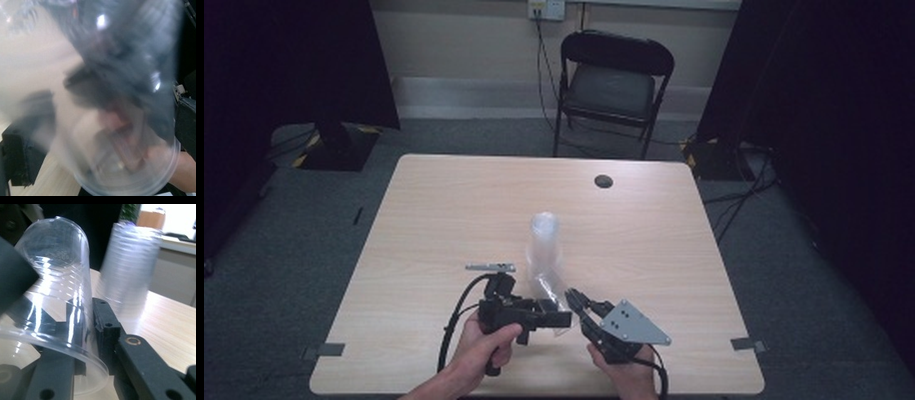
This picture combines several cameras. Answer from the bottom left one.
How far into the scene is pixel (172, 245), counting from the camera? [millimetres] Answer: Roughly 1468 millimetres.
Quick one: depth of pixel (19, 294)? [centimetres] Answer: Roughly 5.0 centimetres.
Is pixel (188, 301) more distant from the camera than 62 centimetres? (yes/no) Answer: Yes.
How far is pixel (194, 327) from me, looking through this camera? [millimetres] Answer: Roughly 421 millimetres.
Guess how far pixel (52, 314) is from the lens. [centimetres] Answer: Roughly 7.0 centimetres.
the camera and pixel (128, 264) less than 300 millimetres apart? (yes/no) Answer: Yes.
